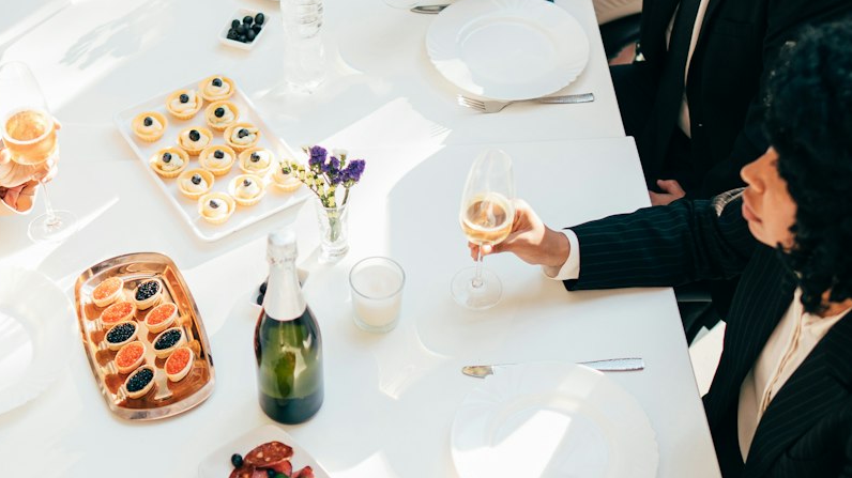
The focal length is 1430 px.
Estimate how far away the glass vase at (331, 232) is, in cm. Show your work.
Opposite edges: (332, 205), (333, 264)
Actual span ~ 8.9 cm
Span in pixels = sqrt((333 - 332)**2 + (264 - 205)**2) = 59 px
Depth = focal length * actual span / span in pixels = 1430 * 8.9 / 59 = 215.7 cm
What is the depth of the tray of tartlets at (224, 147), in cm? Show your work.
Opposite edges: (169, 92), (266, 221)
Actual span ~ 25.9 cm
Span in pixels = sqrt((266 - 169)**2 + (221 - 92)**2) = 161 px
Depth = focal length * actual span / span in pixels = 1430 * 25.9 / 161 = 230.0 cm
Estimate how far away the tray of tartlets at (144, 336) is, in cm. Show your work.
Opposite edges: (116, 256), (170, 417)
Actual span ~ 24.2 cm
Span in pixels = sqrt((170 - 116)**2 + (417 - 256)**2) = 170 px
Depth = focal length * actual span / span in pixels = 1430 * 24.2 / 170 = 203.6 cm
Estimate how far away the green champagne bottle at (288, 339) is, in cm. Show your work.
Opposite edges: (281, 231), (291, 424)
Actual span ~ 25.7 cm
Span in pixels = sqrt((291 - 281)**2 + (424 - 231)**2) = 193 px
Depth = focal length * actual span / span in pixels = 1430 * 25.7 / 193 = 190.4 cm
